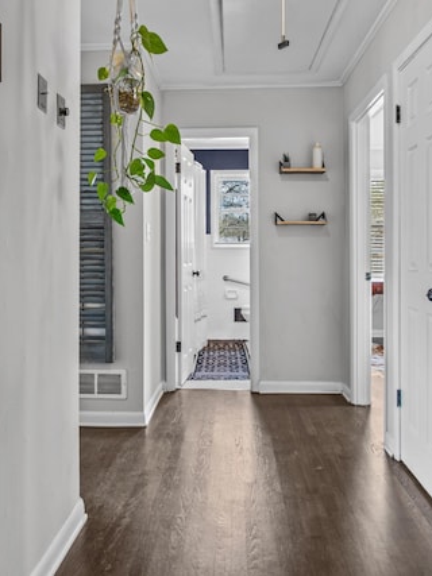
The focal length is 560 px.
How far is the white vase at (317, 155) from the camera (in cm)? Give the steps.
Endpoints: (317, 142), (317, 168)
True span ≈ 20.7 cm
Span in pixels = 168 - 142 = 26 px
Depth = focal length * true span / span in pixels = 560 * 20.7 / 26 = 445.8 cm
